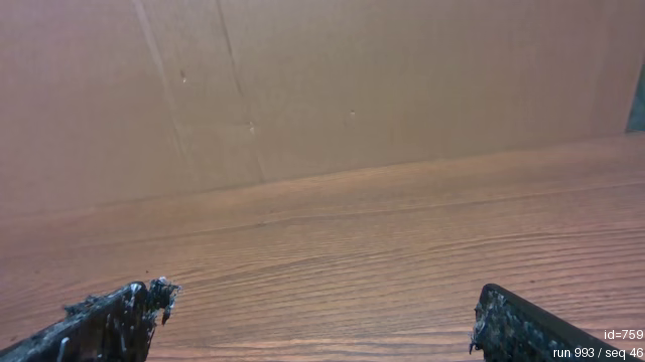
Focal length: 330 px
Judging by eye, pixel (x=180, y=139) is 639 mm from the camera.
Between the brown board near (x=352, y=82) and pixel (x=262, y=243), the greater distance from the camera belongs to the brown board near (x=352, y=82).
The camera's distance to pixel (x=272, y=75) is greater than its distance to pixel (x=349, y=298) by 233 mm.
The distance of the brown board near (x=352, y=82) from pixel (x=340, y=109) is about 54 mm.
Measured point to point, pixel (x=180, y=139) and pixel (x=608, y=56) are 761 mm apart.
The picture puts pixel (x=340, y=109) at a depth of 595 mm.
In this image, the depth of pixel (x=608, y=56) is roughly 529 mm.
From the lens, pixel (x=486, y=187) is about 492 mm away.
